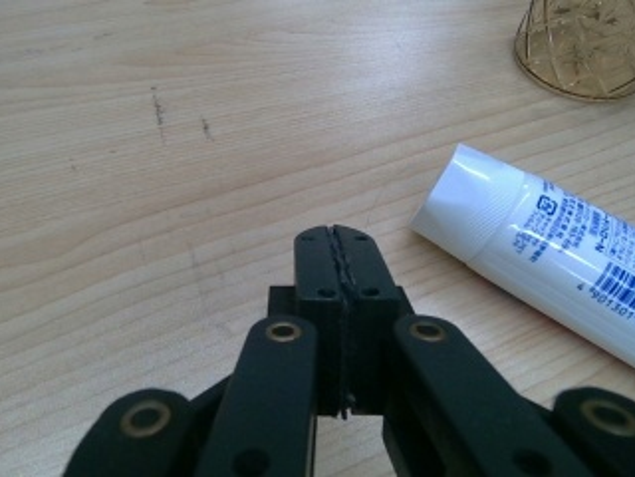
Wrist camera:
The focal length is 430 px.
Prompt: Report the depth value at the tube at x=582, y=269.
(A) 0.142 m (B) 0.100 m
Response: (A) 0.142 m

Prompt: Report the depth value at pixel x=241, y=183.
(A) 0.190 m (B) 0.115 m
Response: (A) 0.190 m

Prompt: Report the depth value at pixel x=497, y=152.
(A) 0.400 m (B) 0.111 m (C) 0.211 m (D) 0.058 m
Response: (C) 0.211 m

